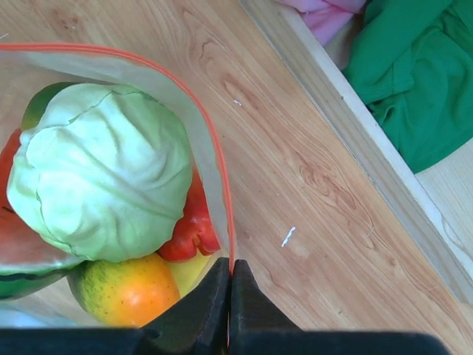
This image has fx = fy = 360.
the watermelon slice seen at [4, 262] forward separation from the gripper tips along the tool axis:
0.7 in
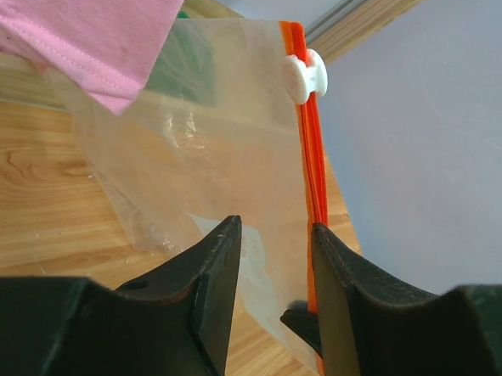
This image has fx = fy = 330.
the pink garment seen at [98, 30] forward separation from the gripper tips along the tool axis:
2.9 in
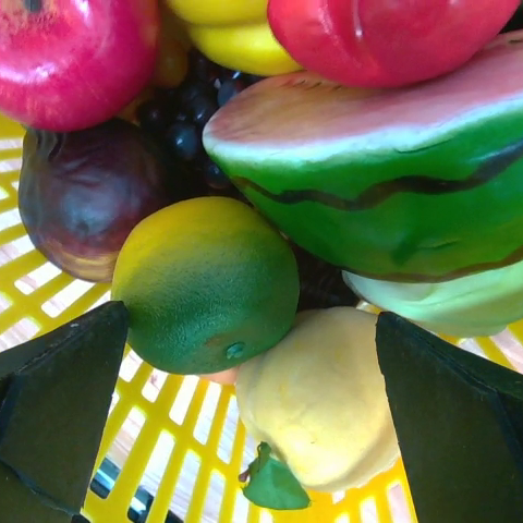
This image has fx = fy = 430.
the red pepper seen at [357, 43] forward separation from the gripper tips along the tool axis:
1.1 in
